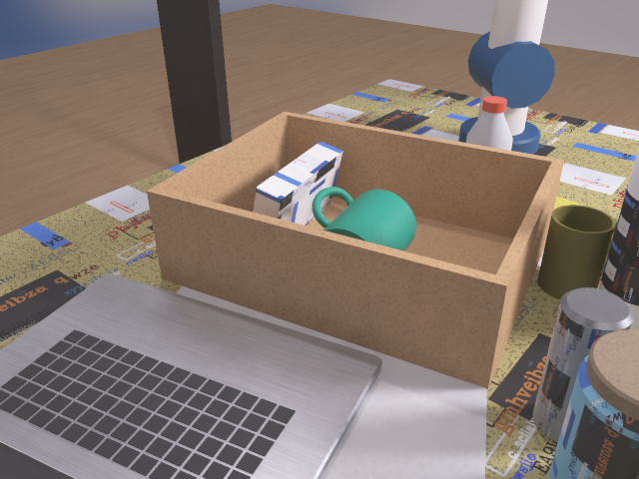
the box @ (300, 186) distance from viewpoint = 75.0 centimeters
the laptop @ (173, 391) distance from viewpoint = 55.7 centimeters
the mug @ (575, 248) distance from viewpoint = 65.6 centimeters
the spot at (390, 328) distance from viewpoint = 59.5 centimeters
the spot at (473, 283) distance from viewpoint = 52.5 centimeters
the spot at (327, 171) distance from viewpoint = 82.0 centimeters
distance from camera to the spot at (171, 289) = 71.7 centimeters
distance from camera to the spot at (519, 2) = 92.9 centimeters
